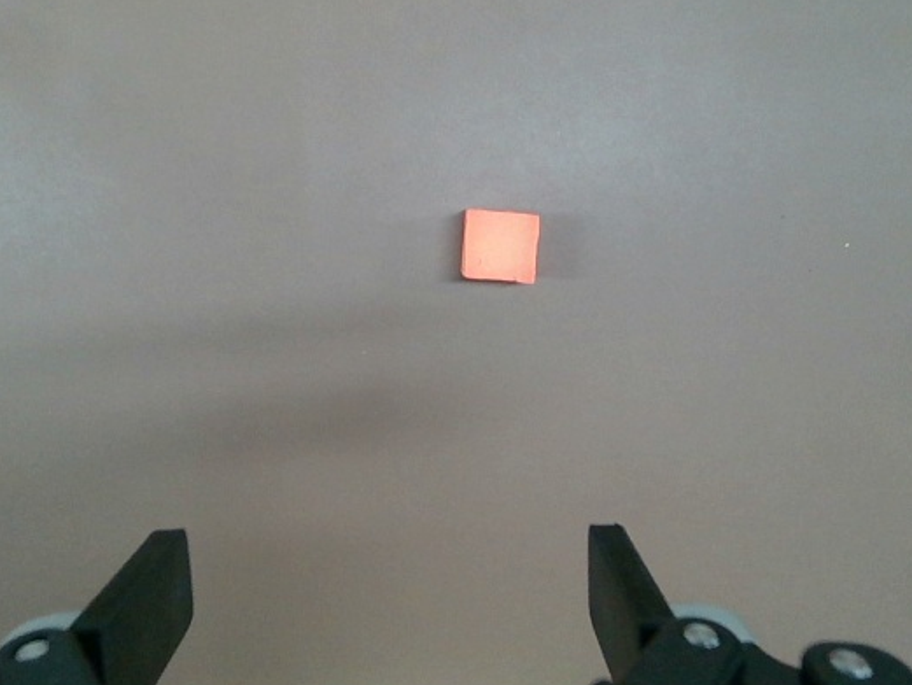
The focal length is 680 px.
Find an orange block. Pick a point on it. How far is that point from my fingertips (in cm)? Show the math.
Where the fingertips would meet: at (390, 536), depth: about 16.4 cm
Orange block: at (498, 239), depth: about 59.3 cm
Ahead = object depth - fingertip depth = 59.3 - 16.4 = 42.9 cm
Right of the fingertips: about 6.6 cm
Down from the fingertips: about -10.4 cm
Total distance = sqrt(ahead^2 + right^2 + down^2) = sqrt(42.9^2 + 6.6^2 + (-10.4)^2) = 44.6 cm
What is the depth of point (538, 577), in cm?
67.1
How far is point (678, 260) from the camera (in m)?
0.630
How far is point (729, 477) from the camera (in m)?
0.653
